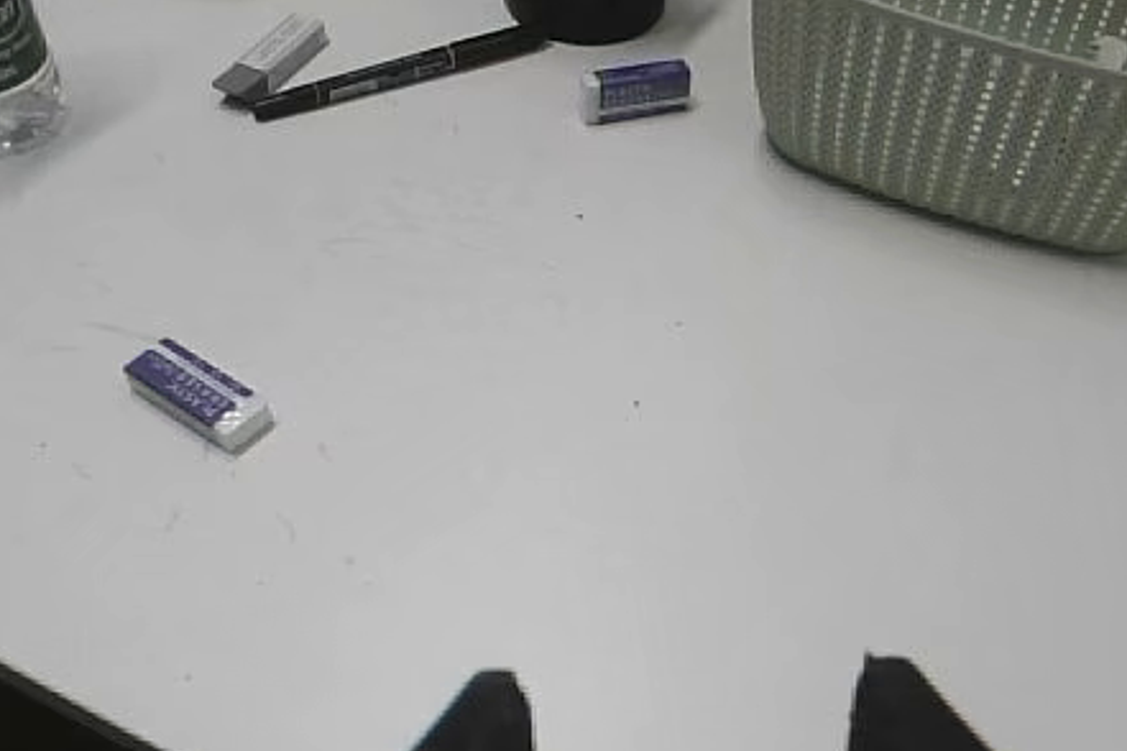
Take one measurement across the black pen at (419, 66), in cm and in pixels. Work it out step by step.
True span ≈ 13.5 cm
Endpoints: (253, 111), (542, 34)
Span in the image = sqrt((542 - 253)^2 + (111 - 34)^2) = 299 px
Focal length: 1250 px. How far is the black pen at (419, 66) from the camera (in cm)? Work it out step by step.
Distance = focal length * true span / span in the image = 1250 * 13.5 / 299 = 56.4 cm
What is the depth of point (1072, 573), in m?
0.424
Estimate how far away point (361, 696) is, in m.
0.376
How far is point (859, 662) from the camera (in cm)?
39.6
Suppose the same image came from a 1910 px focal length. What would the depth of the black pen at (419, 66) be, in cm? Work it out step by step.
Distance = focal length * true span / span in the image = 1910 * 13.5 / 299 = 86.2 cm
